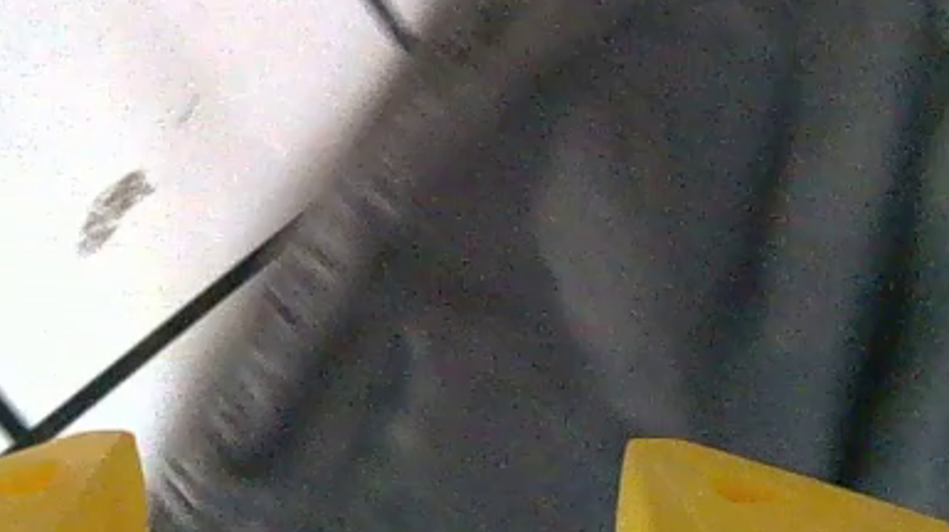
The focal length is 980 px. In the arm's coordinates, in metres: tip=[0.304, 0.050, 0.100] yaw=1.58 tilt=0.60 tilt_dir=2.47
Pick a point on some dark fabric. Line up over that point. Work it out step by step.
Dark fabric: pixel (762, 158)
Spot straight below the gripper: (181, 312)
Offset right in the picture ≈ 0.134 m
Offset up in the picture ≈ 0.026 m
Picture right, in the arm's axes = (cos(yaw), sin(yaw)) = (cos(1.58), sin(1.58)) = (-0.009, 1.000)
Picture up, in the arm's axes = (-sin(yaw), cos(yaw)) = (-1.000, -0.009)
Move = offset right × picture right + offset up × picture up = 0.134 × (-0.009, 1.000) + 0.026 × (-1.000, -0.009) = (-0.027, 0.134) m
New position = tip + move = (0.304, 0.050) + (-0.027, 0.134) = (0.277, 0.184) m
Length of the move = √((-0.027)² + 0.134²) = 0.137 m
Lined up already (within 0.02 m)? 0.137 ≥ 0.02, so no
